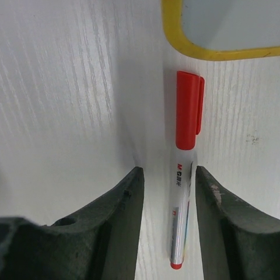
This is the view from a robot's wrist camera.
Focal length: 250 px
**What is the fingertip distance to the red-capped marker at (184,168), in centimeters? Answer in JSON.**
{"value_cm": 1.1}

